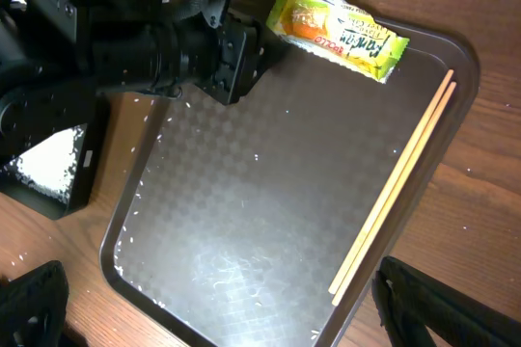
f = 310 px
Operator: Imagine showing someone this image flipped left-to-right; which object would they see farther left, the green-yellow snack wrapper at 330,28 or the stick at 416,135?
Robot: The stick.
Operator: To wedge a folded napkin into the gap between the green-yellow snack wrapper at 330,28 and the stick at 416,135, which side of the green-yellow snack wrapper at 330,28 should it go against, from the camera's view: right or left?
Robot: Right.
